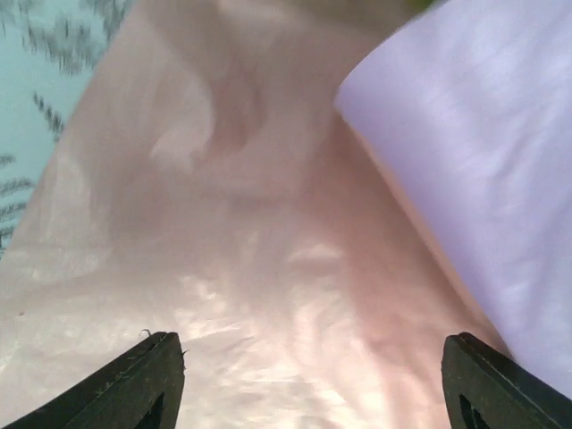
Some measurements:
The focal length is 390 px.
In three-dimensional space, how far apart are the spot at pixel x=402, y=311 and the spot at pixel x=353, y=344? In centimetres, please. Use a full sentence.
The distance from the spot at pixel x=402, y=311 to the spot at pixel x=353, y=344 is 2.8cm.

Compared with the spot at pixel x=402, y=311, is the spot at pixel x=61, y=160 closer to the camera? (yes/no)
Yes

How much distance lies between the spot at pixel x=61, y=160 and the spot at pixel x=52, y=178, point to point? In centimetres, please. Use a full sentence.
A string stretched from the spot at pixel x=61, y=160 to the spot at pixel x=52, y=178 would measure 0.7cm.

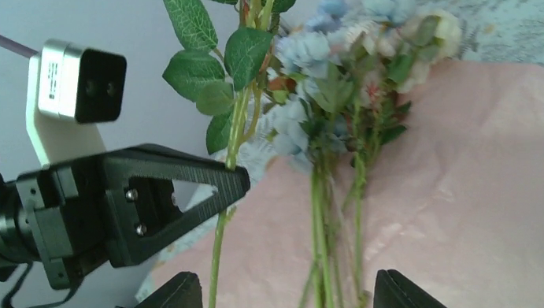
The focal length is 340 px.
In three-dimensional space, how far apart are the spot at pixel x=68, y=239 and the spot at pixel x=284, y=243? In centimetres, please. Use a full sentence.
The distance from the spot at pixel x=68, y=239 to the spot at pixel x=284, y=243 is 31.9cm.

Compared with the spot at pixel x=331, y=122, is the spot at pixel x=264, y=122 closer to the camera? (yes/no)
No

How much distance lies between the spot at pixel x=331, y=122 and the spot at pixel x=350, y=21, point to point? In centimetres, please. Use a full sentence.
A string stretched from the spot at pixel x=331, y=122 to the spot at pixel x=350, y=21 would measure 31.9cm.

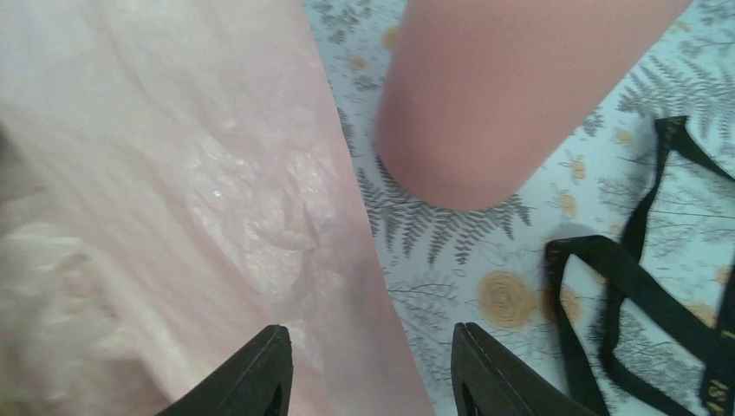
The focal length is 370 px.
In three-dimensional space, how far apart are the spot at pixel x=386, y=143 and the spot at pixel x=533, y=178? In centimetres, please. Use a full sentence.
The distance from the spot at pixel x=386, y=143 to the spot at pixel x=533, y=178 is 12.7cm.

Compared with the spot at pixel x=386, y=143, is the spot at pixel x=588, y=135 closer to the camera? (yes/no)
No

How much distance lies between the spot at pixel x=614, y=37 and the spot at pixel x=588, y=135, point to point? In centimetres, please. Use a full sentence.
A string stretched from the spot at pixel x=614, y=37 to the spot at pixel x=588, y=135 would measure 21.2cm.

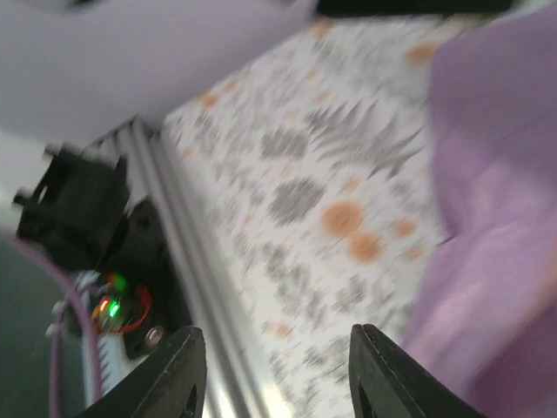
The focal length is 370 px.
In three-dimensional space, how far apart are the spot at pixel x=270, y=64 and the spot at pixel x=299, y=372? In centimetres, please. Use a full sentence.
The distance from the spot at pixel x=270, y=64 to the spot at pixel x=299, y=372 is 44.9cm.

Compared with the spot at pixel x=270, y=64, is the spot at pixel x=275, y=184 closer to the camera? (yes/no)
Yes

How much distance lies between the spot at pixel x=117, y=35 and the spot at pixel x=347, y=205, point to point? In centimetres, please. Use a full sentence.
A string stretched from the spot at pixel x=117, y=35 to the spot at pixel x=347, y=205 would measure 41.1cm.

